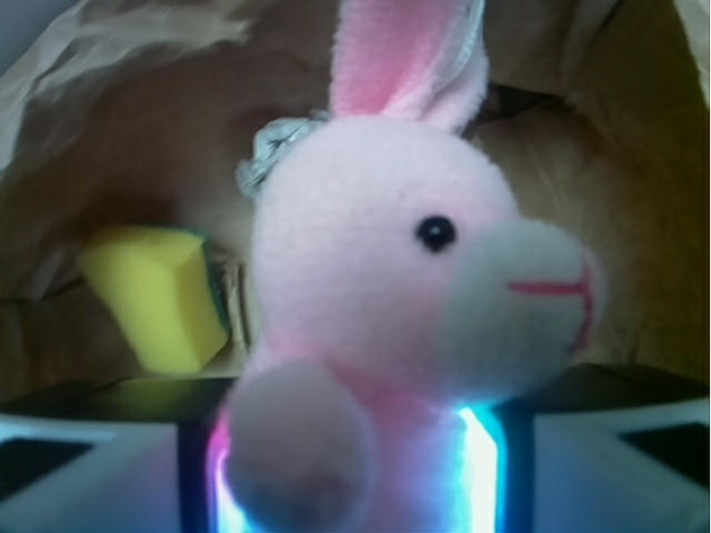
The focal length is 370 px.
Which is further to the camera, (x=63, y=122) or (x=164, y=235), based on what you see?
(x=164, y=235)

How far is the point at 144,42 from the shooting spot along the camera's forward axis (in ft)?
0.27

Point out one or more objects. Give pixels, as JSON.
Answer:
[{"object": "small wrinkled grey-white paper ball", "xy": [271, 150]}, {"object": "pink bunny", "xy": [390, 301]}]

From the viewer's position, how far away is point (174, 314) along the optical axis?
131 mm

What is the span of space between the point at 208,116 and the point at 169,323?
3.15 inches

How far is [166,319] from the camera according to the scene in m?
0.13

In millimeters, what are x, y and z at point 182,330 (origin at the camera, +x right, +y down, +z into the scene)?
(-58, 22, 134)

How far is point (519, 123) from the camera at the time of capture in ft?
0.56

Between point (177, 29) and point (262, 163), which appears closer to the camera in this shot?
point (177, 29)

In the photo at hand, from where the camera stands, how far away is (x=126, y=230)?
0.447ft

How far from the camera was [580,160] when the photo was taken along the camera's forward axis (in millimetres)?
160

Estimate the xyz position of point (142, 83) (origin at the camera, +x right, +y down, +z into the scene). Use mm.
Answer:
(-52, -49, 92)

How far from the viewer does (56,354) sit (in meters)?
0.17

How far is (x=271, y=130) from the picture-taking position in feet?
0.45

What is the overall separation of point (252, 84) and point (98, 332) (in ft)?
0.44

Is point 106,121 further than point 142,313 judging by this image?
No

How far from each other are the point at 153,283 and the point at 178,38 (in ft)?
0.26

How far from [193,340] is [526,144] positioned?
0.559ft
